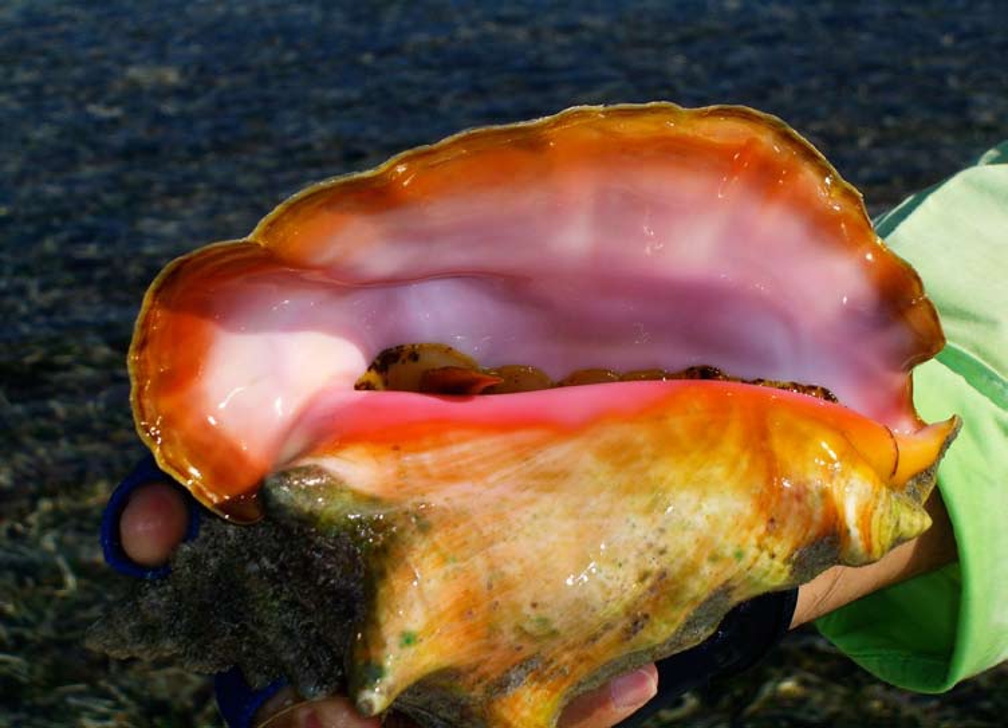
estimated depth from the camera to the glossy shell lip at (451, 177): 42 centimeters
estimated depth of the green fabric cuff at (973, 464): 53 centimeters
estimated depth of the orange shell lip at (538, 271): 47 centimeters
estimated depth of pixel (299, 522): 40 centimeters
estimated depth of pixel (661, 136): 42 centimeters
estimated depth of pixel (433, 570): 40 centimeters
